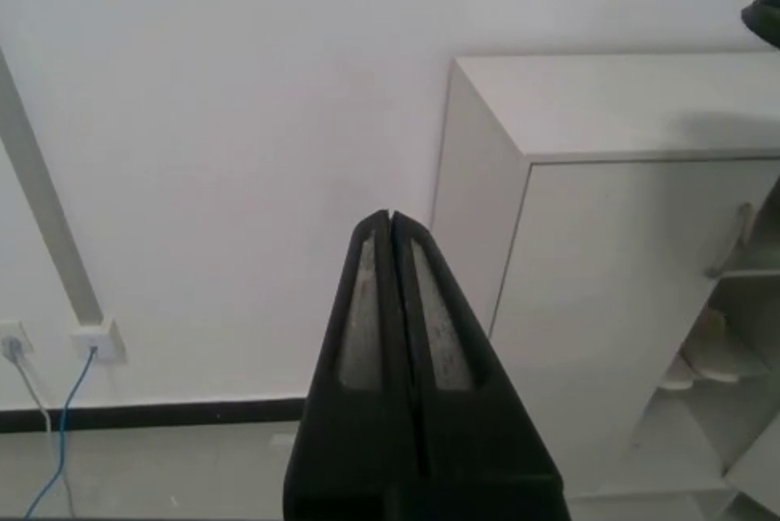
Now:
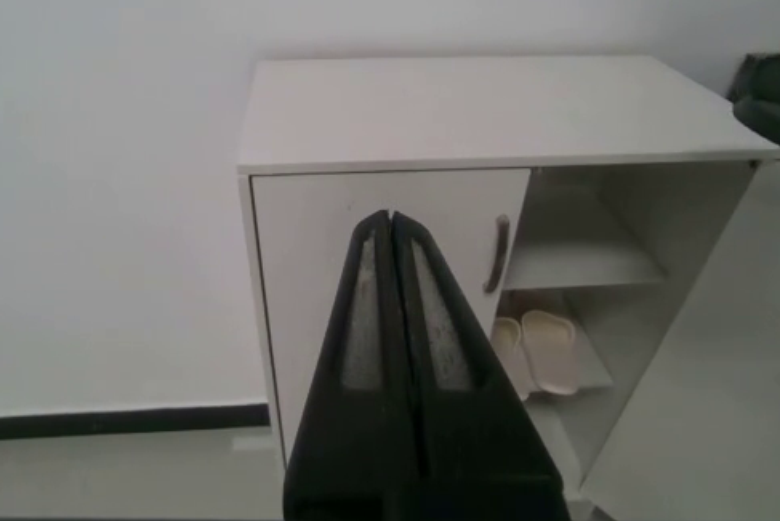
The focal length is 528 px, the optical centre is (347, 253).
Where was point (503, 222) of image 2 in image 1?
[747, 210]
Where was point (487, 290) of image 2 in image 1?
[712, 276]
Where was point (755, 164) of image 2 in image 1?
out of view
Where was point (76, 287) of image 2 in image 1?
[232, 278]
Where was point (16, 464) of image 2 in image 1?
[147, 451]
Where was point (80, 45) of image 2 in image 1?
[287, 41]
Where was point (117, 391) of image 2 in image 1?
[249, 381]
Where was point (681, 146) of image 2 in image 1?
out of view
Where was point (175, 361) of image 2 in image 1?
[310, 351]
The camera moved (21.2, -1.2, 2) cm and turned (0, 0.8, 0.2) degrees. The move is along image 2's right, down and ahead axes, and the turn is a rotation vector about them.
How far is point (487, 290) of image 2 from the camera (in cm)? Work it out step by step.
In image 1: (712, 276)
Lens distortion: small
Corrected for the turn = (712, 276) rotated by (0, -0.8, -0.2) degrees = (701, 275)
Disparity in x = 701 - 487 = 214 px
Pixels from centre = 701 - 347 = 354 px
Depth = (focal length * move right - pixels from centre * move ahead) / disparity = (528 * 21.2 - 354 * 2) / 214 = (11193.6 - 708) / 214 = 10485.6 / 214 = 49.0 cm
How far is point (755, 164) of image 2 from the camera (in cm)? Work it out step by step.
In image 1: out of view, so can't triangulate
Depth ≈ 45.4 cm
